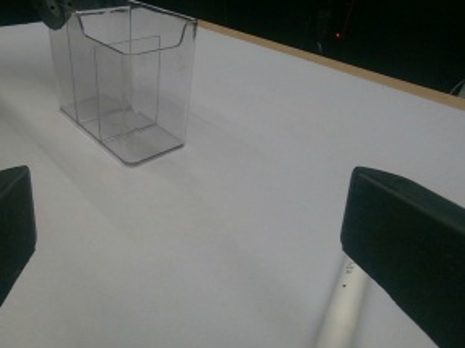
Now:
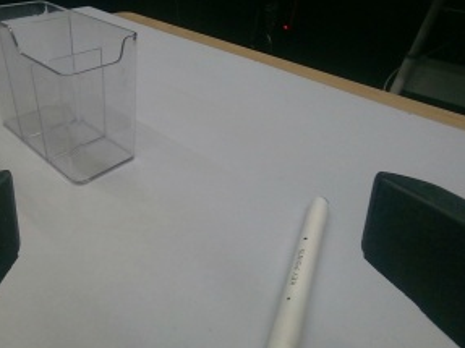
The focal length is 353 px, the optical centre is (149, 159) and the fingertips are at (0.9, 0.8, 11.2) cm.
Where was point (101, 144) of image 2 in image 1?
[152, 131]
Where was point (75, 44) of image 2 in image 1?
[134, 32]
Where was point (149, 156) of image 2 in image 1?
[200, 144]
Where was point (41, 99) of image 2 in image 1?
[100, 83]
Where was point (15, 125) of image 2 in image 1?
[71, 110]
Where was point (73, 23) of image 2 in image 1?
[133, 13]
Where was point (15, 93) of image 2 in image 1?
[76, 77]
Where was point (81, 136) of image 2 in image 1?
[134, 122]
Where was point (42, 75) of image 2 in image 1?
[106, 56]
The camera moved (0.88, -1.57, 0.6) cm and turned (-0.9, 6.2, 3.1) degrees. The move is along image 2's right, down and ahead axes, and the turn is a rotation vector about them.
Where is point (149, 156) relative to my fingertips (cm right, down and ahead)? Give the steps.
Same point in image 1: (200, 144)
Lens distortion: small
Without the rotation = (200, 144) rotated by (0.9, -6.2, -3.1) degrees = (160, 137)
Shift in y = 137 - 156 = -19 px
Pixels from centre = 137 - 159 = -22 px
Depth = (focal length · move down - pixels from centre · move ahead) / shift = (353 · (-1.57) - (-22) · 0.6) / (-19) = (-554.21 - (-13.2)) / (-19) = -541.01 / (-19) = 28.5 cm
Right of the camera = (x - centre x) · depth / focal length = (149 - 149) · 28.5 / 353 = 0.0 cm
Down from the camera = (y - centre y) · depth / focal length = (156 - 159) · 28.5 / 353 = -0.2 cm
From the fingertips = (right, down, depth) - fingertips = (0.0, -0.2, 28.5) - (0.9, 0.8, 11.2) = (-0.9, -1.0, 17.3) cm
Is that point where the fingertips would close? no
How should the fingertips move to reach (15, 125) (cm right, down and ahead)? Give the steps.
Same point in image 1: (71, 110)
Lens distortion: small
Without the rotation = (71, 110) rotated by (0.9, -6.2, -3.1) degrees = (27, 108)
Shift in y = 108 - 125 = -17 px
Pixels from centre = 108 - 159 = -51 px
Depth = (focal length · move down - pixels from centre · move ahead) / shift = (353 · (-1.57) - (-51) · 0.6) / (-17) = (-554.21 - (-30.6)) / (-17) = -523.61 / (-17) = 30.8 cm
Right of the camera = (x - centre x) · depth / focal length = (15 - 149) · 30.8 / 353 = -11.7 cm
Down from the camera = (y - centre y) · depth / focal length = (125 - 159) · 30.8 / 353 = -3.0 cm
From the fingertips = (right, down, depth) - fingertips = (-11.7, -3.0, 30.8) - (0.9, 0.8, 11.2) = (-12.6, -3.8, 19.6) cm
Is that point where the fingertips would close? no
